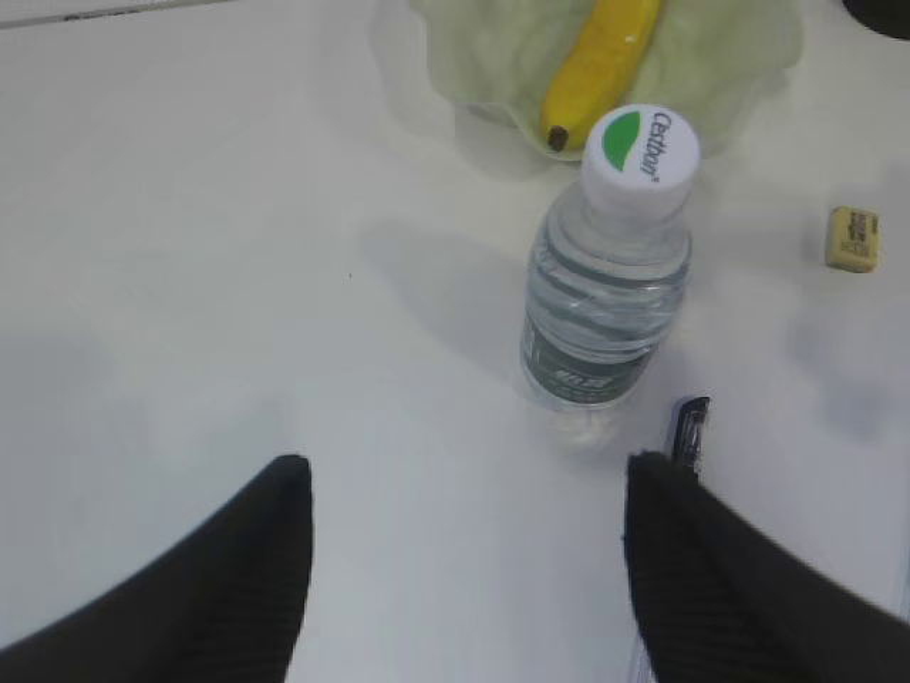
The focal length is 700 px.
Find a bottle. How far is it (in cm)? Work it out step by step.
Position in the image: (610, 272)
Endpoints: (531, 248), (688, 265)
Span in pixels = sqrt((688 - 531)**2 + (265 - 248)**2) = 158 px
Real span ~ 5.4 cm
Distance = focal length * real span / span in pixels = 700 * 5.4 / 158 = 23.9 cm
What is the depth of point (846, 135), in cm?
41.4
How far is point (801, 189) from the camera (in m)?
0.40
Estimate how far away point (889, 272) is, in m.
0.38
